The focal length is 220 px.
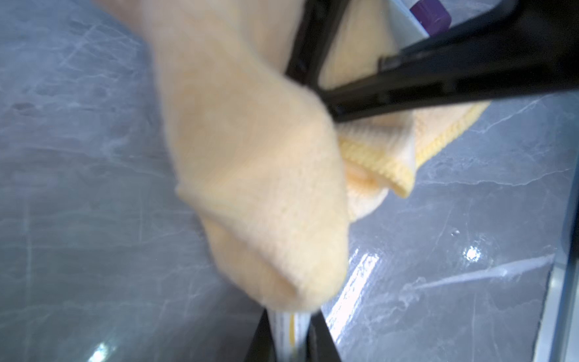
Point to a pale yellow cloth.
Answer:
(257, 180)

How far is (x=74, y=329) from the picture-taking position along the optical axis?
0.082m

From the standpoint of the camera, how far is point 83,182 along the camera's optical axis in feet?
0.314

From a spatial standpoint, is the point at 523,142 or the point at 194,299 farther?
the point at 523,142

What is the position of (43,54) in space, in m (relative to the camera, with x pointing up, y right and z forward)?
(0.056, -0.117, 0.107)

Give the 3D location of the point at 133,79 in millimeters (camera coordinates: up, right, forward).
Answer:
(48, -78, 113)

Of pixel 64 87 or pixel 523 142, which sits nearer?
pixel 64 87

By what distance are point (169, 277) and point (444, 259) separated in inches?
5.42

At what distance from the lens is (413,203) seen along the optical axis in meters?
0.125

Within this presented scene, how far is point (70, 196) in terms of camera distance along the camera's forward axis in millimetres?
94

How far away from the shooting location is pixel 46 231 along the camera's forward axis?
0.089m

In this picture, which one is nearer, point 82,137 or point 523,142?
point 82,137

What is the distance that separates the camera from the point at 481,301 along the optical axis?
0.385 ft

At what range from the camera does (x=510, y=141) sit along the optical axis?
0.507 feet

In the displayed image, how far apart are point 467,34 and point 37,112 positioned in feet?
0.538

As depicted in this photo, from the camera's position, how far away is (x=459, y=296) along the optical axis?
0.379 feet

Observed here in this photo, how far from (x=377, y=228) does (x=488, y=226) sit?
75 millimetres
